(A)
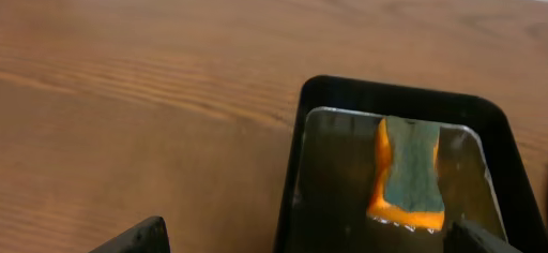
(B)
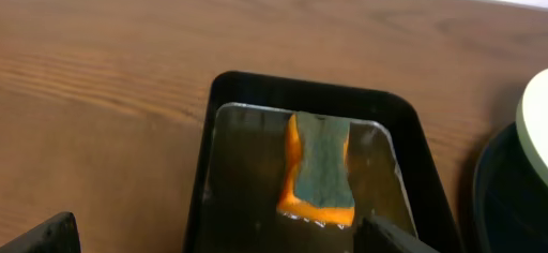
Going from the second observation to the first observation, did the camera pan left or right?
Left
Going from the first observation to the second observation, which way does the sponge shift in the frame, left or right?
Left
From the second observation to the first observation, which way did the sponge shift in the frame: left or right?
Right
